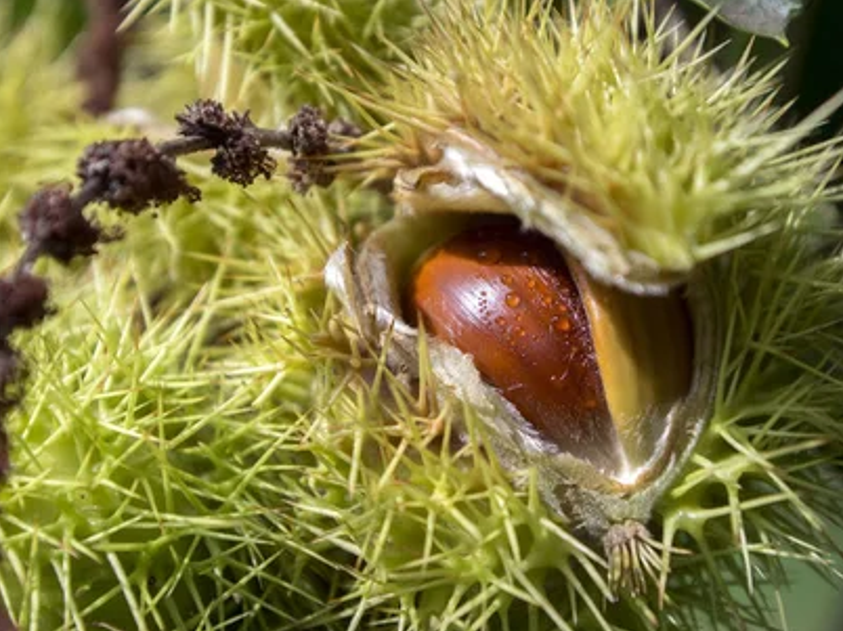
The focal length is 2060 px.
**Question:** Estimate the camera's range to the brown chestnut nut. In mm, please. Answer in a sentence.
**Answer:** The brown chestnut nut is at a depth of 178 mm.

